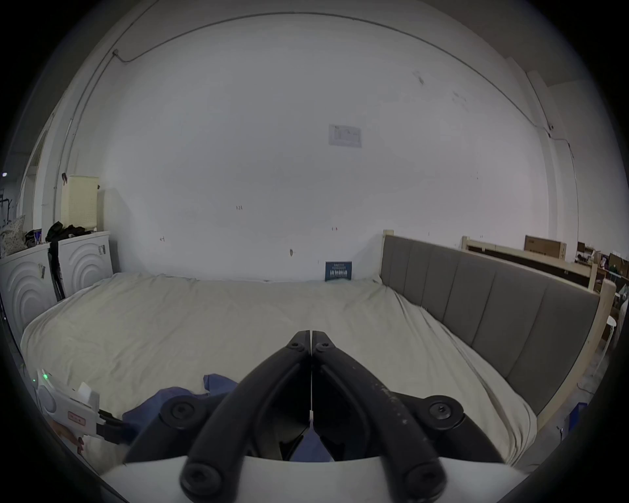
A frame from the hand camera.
[request] For this image, determine the depth of the surface at (279, 146).
[reply] Maybe 1.050 meters.
[request] Can you tell if the surface at (193, 320) is closer to the camera than the surface at (362, 228)? (yes/no)
[reply] yes
[request] So is the surface at (283, 303) further from the camera than 0.4 meters, would you say? (yes/no)
[reply] yes
[request] Estimate depth: the surface at (290, 196).
[reply] Approximately 1.113 meters.
[request] How far away from the viewer does the surface at (420, 133) sit?
[reply] About 1.100 meters from the camera.
[request] Measure the straight-line distance from the surface at (290, 196) to the surface at (279, 146).
[reply] About 0.343 meters apart.
